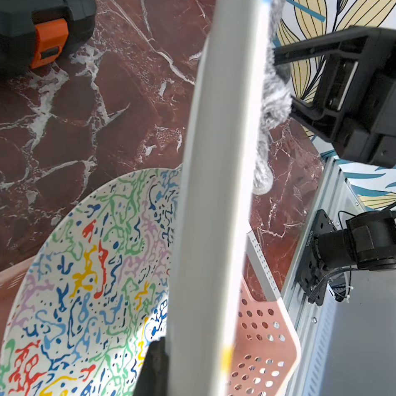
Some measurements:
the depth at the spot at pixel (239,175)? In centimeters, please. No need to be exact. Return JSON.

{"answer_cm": 6}

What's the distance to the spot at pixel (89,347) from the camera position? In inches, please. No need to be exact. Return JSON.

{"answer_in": 8}

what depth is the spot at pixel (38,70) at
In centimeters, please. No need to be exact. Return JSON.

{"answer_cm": 31}

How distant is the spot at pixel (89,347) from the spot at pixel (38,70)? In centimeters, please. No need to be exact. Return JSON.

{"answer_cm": 28}

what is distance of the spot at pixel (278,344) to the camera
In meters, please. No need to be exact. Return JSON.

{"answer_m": 0.34}

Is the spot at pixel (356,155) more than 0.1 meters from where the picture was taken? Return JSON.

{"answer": true}

